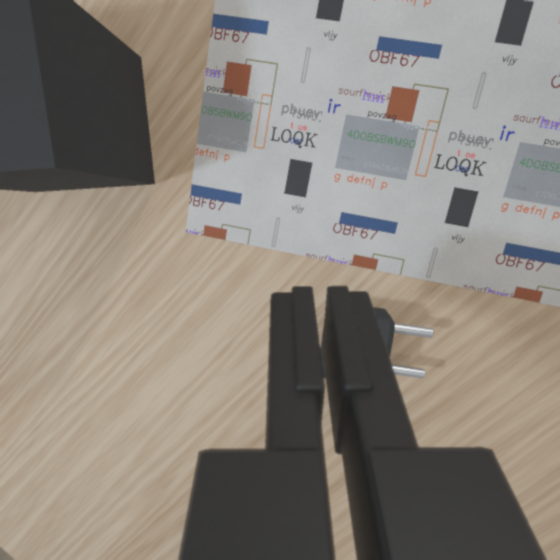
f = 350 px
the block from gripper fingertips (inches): 4.1
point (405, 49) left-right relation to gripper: right
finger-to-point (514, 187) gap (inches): 4.3
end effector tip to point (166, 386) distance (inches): 4.6
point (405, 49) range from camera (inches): 5.6
